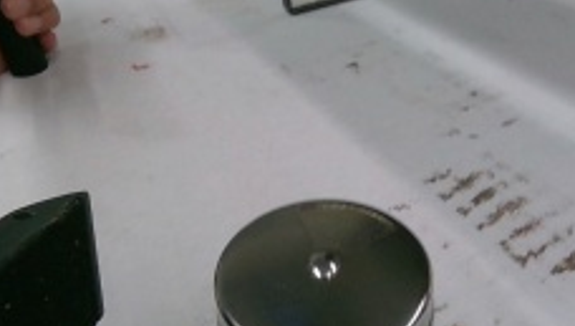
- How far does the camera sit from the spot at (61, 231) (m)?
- 0.082 meters
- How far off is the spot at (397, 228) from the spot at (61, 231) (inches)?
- 2.4 inches
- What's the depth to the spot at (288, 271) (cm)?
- 10.1 centimeters
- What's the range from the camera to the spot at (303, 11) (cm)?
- 41.3 centimeters
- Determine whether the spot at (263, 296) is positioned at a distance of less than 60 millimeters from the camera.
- Nope
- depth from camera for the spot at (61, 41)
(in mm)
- 408 millimeters
